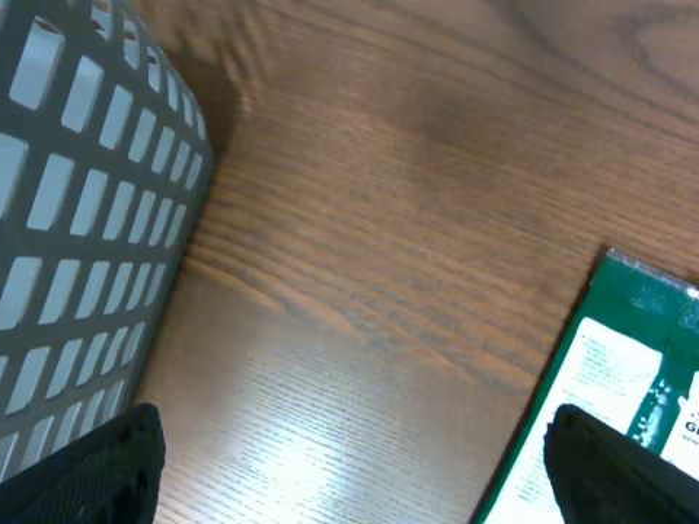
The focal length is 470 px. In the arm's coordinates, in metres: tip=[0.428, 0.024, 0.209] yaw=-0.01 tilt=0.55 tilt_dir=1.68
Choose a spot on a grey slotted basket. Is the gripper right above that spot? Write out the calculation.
Grey slotted basket: pixel (50, 162)
Going straight down, the gripper lands at: (374, 342)
Error right in the image ≈ -0.105 m
Error up in the image ≈ 0.071 m
Image right, in the arm's axes = (cos(yaw), sin(yaw)) = (cos(-0.01), sin(-0.01)) = (1.000, -0.010)
Image up, in the arm's axes = (-sin(yaw), cos(yaw)) = (0.010, 1.000)
Move = error right * image right + error up * image up = -0.105 * (1.000, -0.010) + 0.071 * (0.010, 1.000) = (-0.104, 0.072) m
Goal = tip + move = (0.428, 0.024) + (-0.104, 0.072) = (0.324, 0.096) m
Length of the move = sqrt((-0.104)^2 + 0.072^2) = 0.126 m
Lined up (within 0.02 m)? 0.126 >= 0.02, so no
